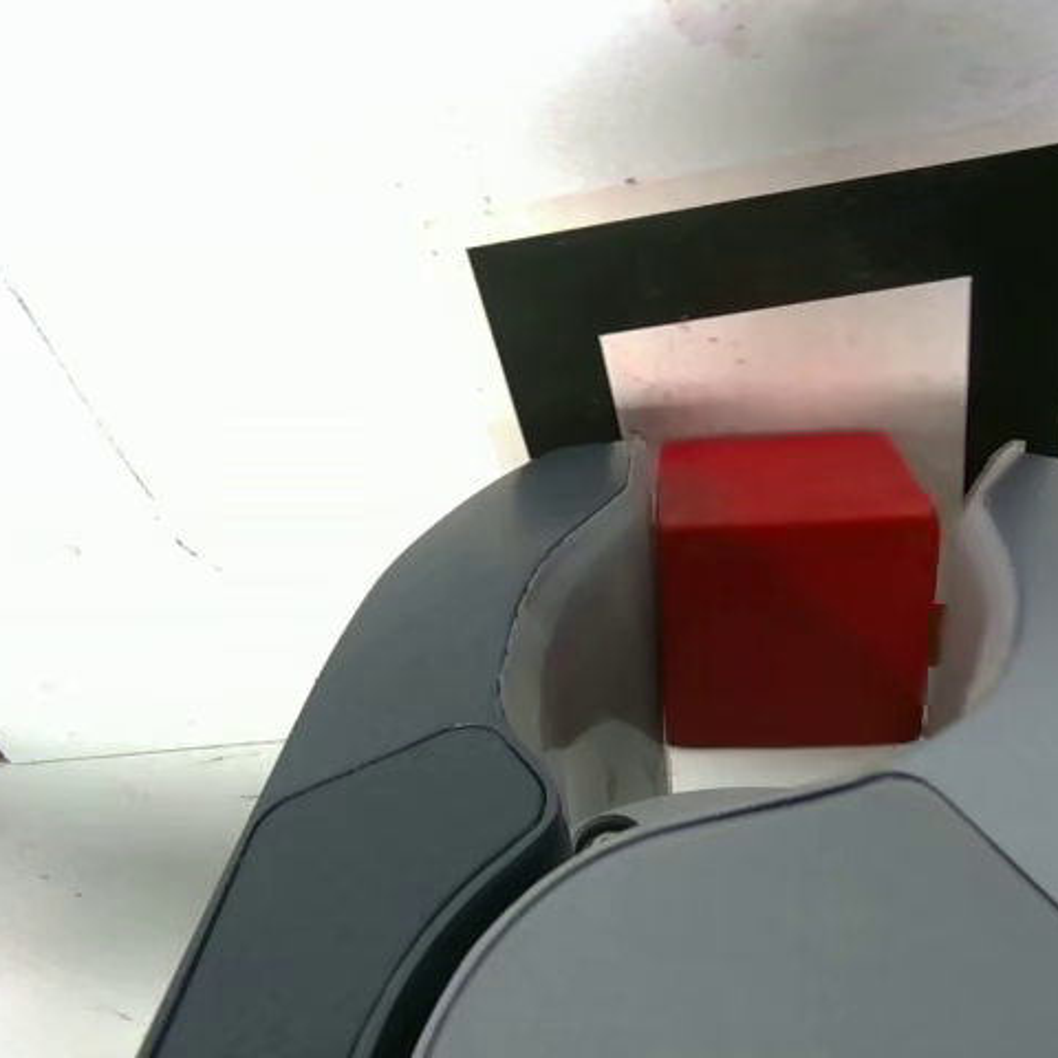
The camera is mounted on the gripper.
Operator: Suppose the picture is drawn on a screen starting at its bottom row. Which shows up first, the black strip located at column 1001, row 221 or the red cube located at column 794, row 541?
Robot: The red cube
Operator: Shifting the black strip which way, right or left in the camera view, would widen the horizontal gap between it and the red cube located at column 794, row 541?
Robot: Right
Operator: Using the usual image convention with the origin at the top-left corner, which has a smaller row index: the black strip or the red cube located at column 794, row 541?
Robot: The black strip
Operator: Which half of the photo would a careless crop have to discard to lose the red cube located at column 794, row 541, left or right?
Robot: Right
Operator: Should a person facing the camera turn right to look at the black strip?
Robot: No
